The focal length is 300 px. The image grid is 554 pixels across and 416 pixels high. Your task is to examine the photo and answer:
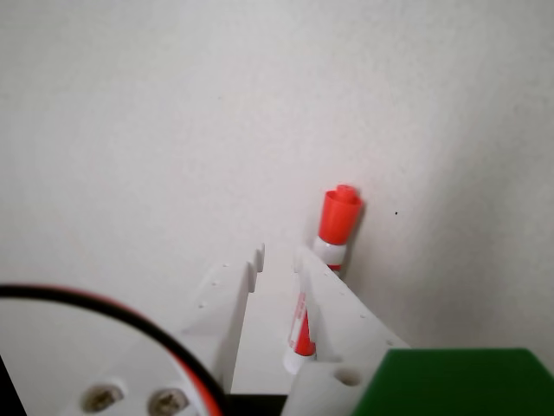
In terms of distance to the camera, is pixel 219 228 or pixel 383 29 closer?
pixel 383 29

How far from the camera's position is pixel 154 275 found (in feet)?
0.692

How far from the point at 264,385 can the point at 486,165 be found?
0.673 feet

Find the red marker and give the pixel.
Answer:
(333, 227)

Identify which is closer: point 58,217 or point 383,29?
point 383,29

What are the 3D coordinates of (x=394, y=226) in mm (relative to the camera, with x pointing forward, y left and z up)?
(166, -66, -8)

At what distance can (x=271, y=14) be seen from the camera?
0.136 m

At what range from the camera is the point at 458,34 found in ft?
0.421

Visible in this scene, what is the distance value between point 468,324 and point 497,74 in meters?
0.136

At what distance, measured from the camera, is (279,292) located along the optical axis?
19.7 cm

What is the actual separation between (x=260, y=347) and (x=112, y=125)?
17.5 centimetres

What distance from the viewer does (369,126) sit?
14.8 centimetres

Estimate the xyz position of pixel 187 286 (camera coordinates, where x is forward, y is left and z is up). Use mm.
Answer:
(209, 61, -52)

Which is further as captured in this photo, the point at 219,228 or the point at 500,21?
the point at 219,228

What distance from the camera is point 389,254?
172 millimetres

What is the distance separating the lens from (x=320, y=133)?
0.504 feet

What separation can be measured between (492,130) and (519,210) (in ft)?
0.147

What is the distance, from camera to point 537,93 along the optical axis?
0.129 metres
